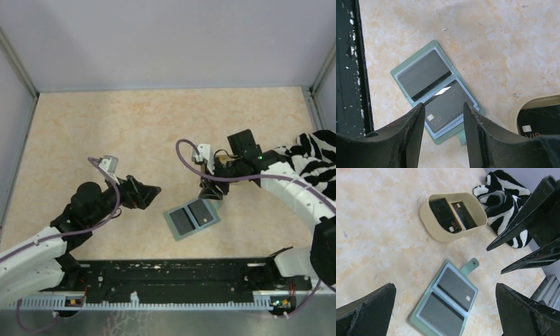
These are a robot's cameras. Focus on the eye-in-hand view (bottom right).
The distance between the lens and the tan rounded tray at pixel (426, 213) is 355 millimetres.
The lateral correction needed for the tan rounded tray at pixel (426, 213) is to the left.
